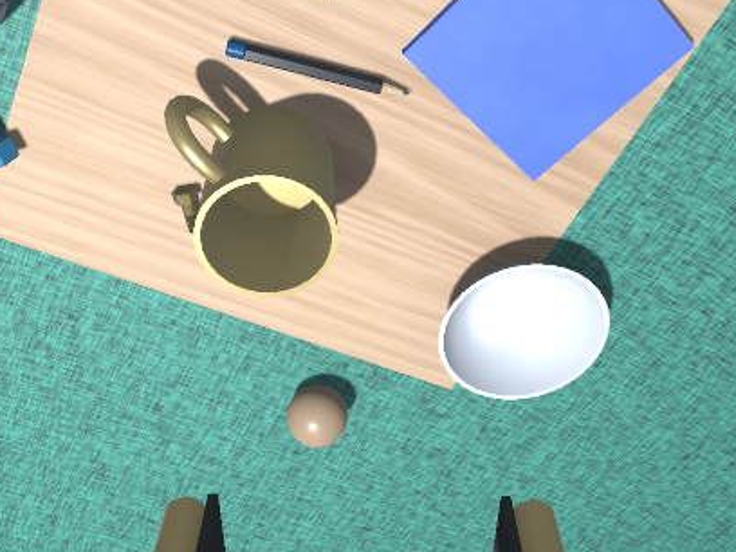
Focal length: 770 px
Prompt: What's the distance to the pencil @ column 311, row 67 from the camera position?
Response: 386 mm

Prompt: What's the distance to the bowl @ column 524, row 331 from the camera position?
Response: 502 mm

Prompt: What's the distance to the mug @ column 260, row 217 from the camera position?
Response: 434 mm

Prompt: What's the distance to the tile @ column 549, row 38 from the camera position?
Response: 388 mm

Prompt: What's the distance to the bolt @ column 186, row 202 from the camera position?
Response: 421 mm

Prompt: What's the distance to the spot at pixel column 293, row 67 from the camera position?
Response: 385 mm

